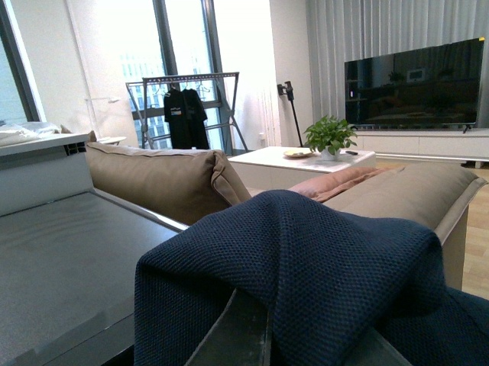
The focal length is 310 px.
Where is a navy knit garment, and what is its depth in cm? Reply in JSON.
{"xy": [320, 268], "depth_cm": 6.7}
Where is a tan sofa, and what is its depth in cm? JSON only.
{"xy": [168, 175], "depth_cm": 73.6}
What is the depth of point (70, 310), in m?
0.24
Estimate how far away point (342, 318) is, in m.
0.06
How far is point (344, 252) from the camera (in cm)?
7.1
